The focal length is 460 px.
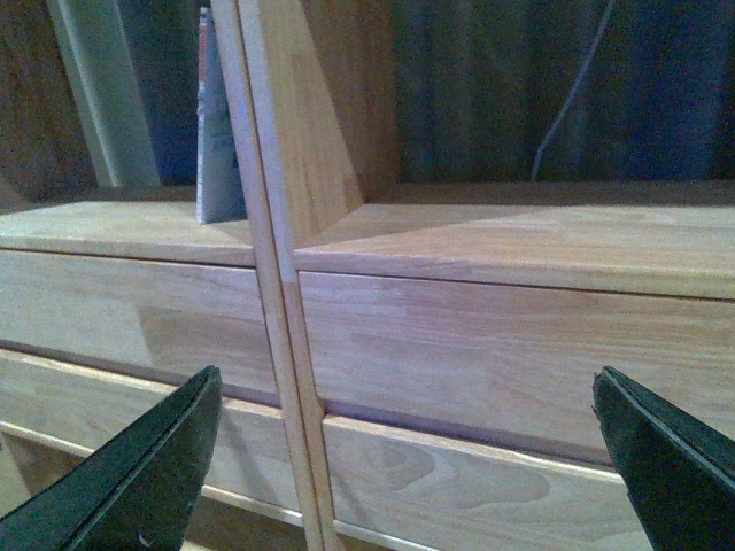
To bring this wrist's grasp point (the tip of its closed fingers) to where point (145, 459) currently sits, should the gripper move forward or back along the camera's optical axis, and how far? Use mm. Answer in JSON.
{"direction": "back", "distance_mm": 29}

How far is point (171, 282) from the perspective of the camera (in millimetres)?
452

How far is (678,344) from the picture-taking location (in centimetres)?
29.5

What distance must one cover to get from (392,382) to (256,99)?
25.4cm

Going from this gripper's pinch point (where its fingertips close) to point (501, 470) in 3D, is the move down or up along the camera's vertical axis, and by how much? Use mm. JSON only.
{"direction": "down", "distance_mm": 140}

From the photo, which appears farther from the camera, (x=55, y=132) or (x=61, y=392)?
(x=55, y=132)

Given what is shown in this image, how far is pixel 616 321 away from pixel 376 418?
0.230 m

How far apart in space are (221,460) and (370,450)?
20.8 cm

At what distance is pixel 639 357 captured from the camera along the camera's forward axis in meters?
0.308

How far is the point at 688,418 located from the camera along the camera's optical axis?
0.080 m

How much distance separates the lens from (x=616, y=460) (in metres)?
0.092

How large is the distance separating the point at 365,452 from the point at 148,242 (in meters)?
0.295

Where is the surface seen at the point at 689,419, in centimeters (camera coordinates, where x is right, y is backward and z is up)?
(5.7, -8.0, -2.4)

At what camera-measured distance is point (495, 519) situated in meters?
0.414

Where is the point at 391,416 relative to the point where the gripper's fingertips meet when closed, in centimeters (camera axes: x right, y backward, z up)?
(1.4, -32.5, -10.4)

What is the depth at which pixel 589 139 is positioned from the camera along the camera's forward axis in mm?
603

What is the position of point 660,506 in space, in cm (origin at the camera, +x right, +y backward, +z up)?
(5.2, -8.0, -4.0)

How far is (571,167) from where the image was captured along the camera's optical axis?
2.049ft

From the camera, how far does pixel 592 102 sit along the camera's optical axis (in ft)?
1.920

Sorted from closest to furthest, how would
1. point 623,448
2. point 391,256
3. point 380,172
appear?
point 623,448, point 391,256, point 380,172

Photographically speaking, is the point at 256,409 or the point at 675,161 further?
the point at 675,161

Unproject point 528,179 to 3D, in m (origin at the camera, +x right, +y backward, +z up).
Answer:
(0.231, -0.653, 0.145)

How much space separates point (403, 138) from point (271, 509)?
520 millimetres

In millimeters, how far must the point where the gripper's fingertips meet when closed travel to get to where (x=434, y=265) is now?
246

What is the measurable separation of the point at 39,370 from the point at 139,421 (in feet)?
2.182

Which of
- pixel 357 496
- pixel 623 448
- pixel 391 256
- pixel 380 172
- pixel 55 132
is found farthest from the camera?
pixel 55 132
